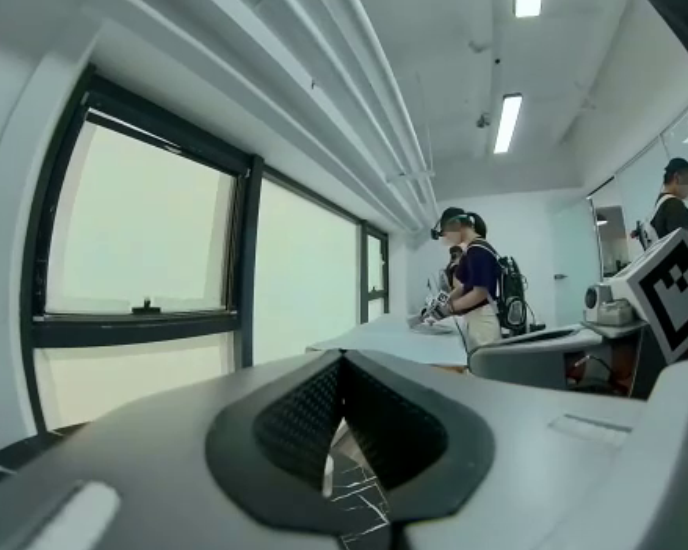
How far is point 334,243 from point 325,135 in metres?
1.079

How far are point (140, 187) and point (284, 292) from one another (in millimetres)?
1069

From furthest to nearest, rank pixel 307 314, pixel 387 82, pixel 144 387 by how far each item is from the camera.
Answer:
pixel 307 314
pixel 387 82
pixel 144 387

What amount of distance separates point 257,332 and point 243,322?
0.785 feet

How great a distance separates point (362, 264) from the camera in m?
2.845

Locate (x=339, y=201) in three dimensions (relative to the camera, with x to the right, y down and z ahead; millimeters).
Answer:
(-44, -675, 2093)

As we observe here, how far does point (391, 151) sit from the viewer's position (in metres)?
1.599

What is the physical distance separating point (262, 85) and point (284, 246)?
101.6 cm

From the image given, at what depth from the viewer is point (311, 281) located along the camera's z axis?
75.42 inches

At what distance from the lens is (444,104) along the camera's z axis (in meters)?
2.548

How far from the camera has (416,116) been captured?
2.879 m

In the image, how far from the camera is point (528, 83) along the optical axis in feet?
6.670

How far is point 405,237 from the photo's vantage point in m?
3.779

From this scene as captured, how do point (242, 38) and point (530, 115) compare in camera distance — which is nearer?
point (242, 38)

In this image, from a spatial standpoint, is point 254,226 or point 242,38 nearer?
point 242,38

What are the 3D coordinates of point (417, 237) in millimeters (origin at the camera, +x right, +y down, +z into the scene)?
(1361, -674, 4208)

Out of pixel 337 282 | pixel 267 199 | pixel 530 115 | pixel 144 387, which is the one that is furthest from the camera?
pixel 530 115

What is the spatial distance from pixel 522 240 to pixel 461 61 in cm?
328.8

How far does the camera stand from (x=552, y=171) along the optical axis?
3.476 meters

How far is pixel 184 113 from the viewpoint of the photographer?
0.769 metres

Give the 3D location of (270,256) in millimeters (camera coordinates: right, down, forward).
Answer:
(-473, -114, 1479)

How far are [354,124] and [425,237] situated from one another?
3.299 metres

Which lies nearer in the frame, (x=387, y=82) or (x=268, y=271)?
(x=387, y=82)
